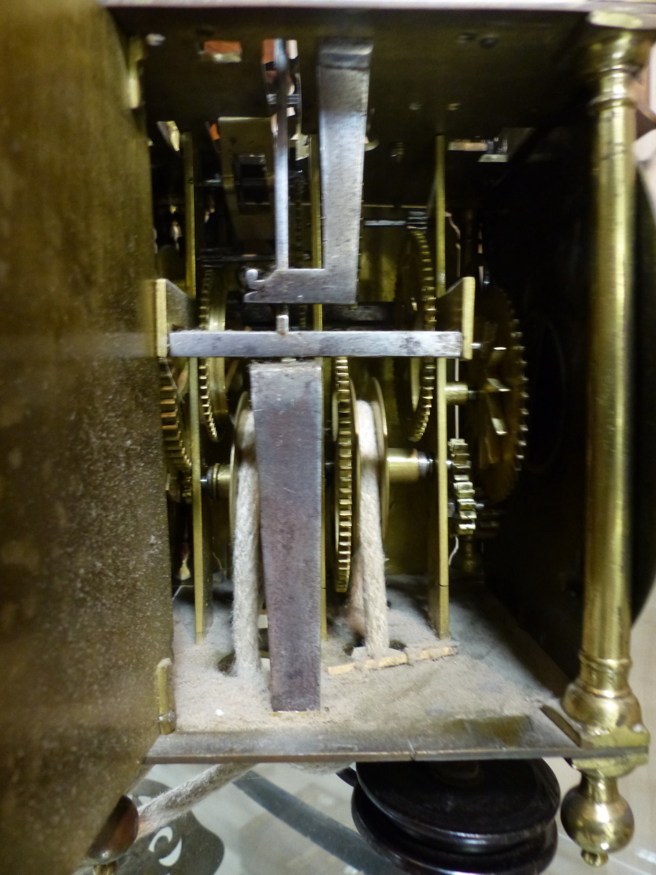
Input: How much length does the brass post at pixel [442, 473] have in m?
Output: approx. 0.149 metres
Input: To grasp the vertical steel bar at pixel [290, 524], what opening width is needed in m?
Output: approx. 0.015 metres
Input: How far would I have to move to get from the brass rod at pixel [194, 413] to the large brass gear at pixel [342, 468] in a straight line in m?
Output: approx. 0.049 metres
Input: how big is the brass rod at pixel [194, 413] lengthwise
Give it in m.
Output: approx. 0.151 metres
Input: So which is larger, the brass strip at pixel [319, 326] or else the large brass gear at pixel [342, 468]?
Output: the brass strip
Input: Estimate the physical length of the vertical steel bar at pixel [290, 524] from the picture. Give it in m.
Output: approx. 0.086 metres
